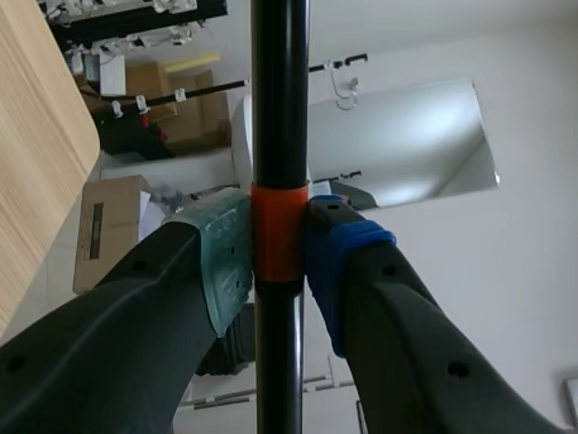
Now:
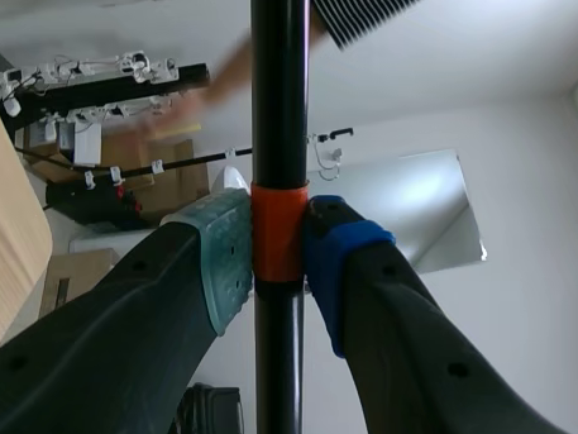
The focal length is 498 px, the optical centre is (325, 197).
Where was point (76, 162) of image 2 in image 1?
[103, 93]
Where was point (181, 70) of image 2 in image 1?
out of view
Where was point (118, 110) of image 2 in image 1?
[140, 41]
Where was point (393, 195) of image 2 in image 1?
[412, 125]
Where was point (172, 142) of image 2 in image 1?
[192, 73]
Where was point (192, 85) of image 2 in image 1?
[210, 14]
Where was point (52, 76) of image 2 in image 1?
[76, 7]
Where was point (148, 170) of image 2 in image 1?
[171, 98]
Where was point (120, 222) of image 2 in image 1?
[146, 152]
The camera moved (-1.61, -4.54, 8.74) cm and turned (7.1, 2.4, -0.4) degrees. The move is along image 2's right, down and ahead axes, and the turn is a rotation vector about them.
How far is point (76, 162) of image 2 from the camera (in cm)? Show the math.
In image 1: (103, 93)
Lens distortion: small
Corrected for the turn = (103, 93) rotated by (-7.1, -2.4, 0.4) degrees = (82, 153)
Shift in y = 153 - 162 = -9 px, too small to triangulate
Depth: about 190.5 cm
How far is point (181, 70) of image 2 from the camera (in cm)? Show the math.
In image 1: out of view, so can't triangulate
Depth: about 171.0 cm
